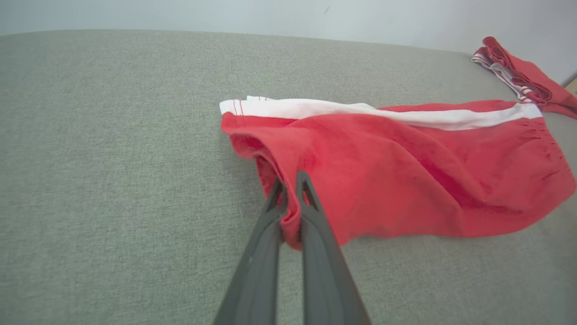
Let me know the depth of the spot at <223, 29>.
47.7cm.
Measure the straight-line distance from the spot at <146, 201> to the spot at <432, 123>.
26.4cm.
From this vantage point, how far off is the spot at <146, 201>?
15.9cm.
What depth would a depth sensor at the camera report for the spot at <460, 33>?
61.5cm.
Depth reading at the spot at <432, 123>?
21.5cm.
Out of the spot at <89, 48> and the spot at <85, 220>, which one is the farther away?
The spot at <89, 48>.
